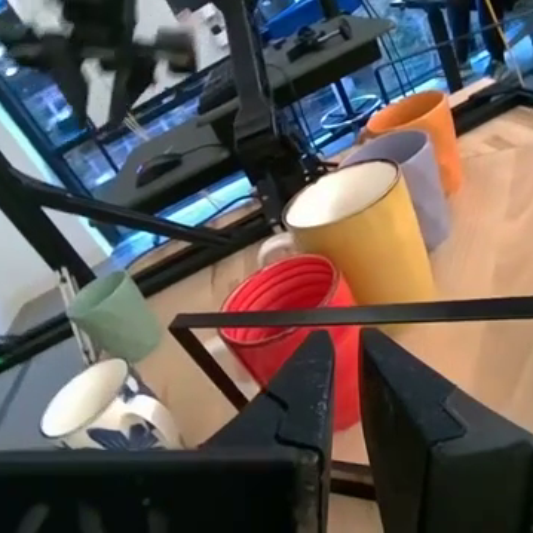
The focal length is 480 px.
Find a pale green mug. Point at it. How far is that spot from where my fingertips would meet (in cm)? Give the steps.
Where the fingertips would meet: pixel (348, 348), depth ≈ 10.9 cm
Pale green mug: pixel (109, 311), depth ≈ 57.9 cm
Ahead = object depth − fingertip depth = 57.9 − 10.9 = 47.0 cm
Right of the fingertips ≈ -24.3 cm
Down from the fingertips ≈ 3.6 cm
Straight-line distance = √(ahead² + right² + down²) = √(47.0² + (-24.3)² + 3.6²) = 53.0 cm
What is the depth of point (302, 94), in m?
0.979
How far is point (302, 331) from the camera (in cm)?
27.0
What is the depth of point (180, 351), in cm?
59.9
